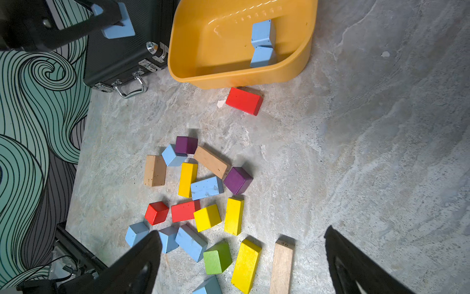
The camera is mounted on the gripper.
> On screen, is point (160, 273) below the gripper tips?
yes
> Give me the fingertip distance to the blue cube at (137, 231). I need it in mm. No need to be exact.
344 mm
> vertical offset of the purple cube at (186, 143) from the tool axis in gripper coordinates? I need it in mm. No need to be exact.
down: 46 mm
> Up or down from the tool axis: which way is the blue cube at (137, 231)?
down
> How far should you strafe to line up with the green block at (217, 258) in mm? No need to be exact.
left: 33 mm
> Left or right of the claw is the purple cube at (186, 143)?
left
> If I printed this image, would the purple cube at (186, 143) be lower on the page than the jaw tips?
no
